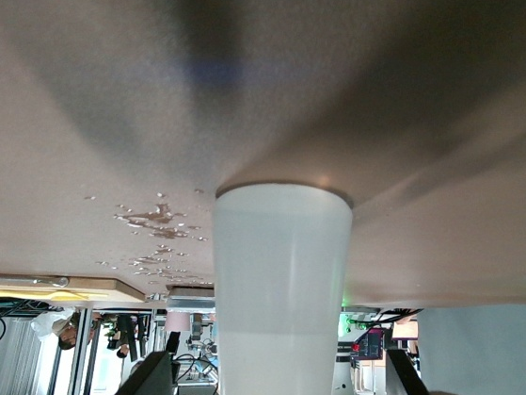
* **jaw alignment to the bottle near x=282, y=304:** 0.2cm to the right, then 2.6cm up.
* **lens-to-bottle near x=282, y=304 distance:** 15.2cm.
